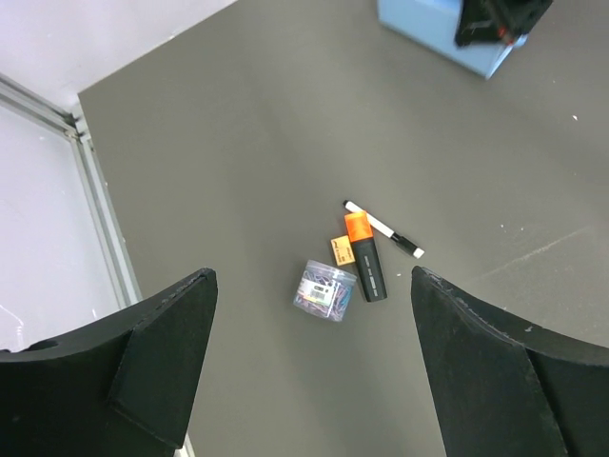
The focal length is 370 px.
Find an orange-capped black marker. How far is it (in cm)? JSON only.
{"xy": [358, 226], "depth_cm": 43.6}
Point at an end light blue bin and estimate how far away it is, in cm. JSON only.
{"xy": [430, 21], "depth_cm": 44.1}
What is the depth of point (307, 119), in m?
0.499
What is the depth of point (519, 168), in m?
0.433
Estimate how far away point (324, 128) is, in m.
0.492
